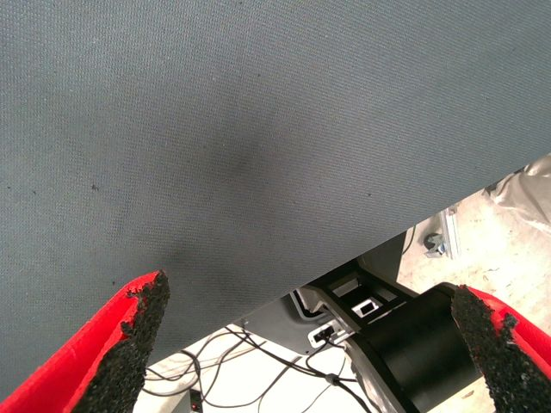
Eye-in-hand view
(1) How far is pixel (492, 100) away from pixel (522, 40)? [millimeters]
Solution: 28 millimeters.
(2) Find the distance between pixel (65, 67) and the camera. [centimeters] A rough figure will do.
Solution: 10 centimeters.
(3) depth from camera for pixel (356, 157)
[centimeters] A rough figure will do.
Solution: 14 centimeters.
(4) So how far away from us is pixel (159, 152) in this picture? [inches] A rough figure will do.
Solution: 5 inches.
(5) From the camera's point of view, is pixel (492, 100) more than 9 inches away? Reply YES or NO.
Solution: NO.
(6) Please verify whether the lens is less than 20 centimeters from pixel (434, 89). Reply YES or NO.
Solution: YES.
